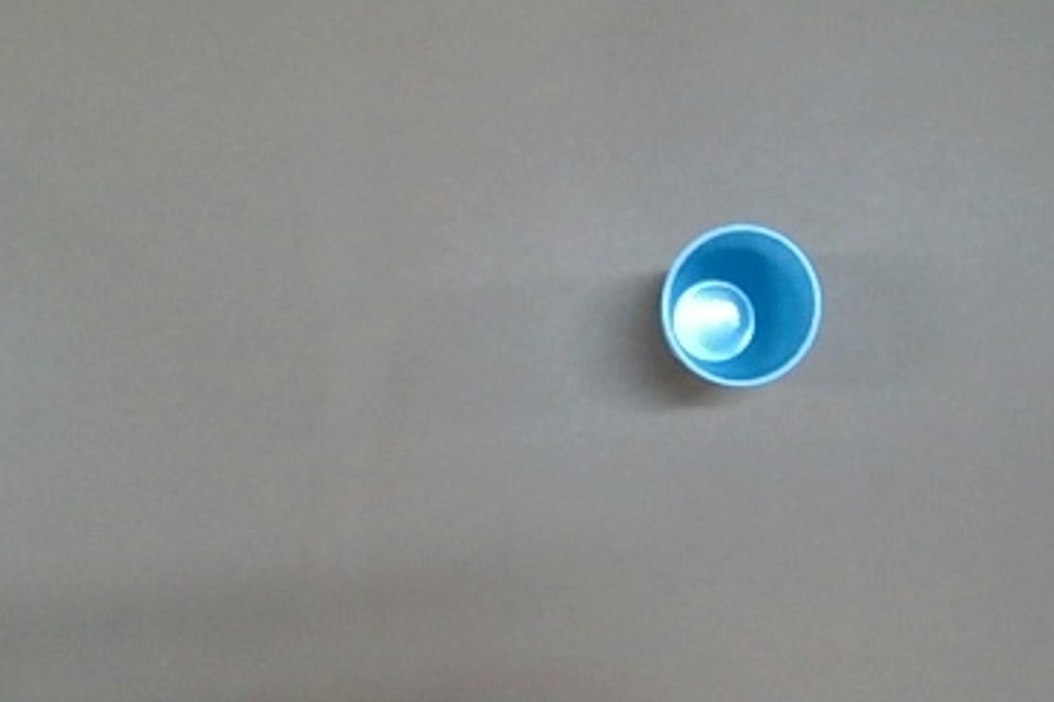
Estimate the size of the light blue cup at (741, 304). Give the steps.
True size ≈ 8.8 cm
Endpoints: (741, 225), (741, 386)
Size in pixels = 386 − 225 = 161 px
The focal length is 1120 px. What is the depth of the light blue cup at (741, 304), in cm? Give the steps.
Depth = focal length × true size / size in pixels = 1120 × 8.8 / 161 = 61.2 cm
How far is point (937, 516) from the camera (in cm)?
66.7
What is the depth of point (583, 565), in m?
0.67
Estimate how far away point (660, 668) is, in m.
0.67
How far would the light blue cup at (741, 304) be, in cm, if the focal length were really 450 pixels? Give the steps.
Depth = focal length × true size / size in pixels = 450 × 8.8 / 161 = 24.6 cm
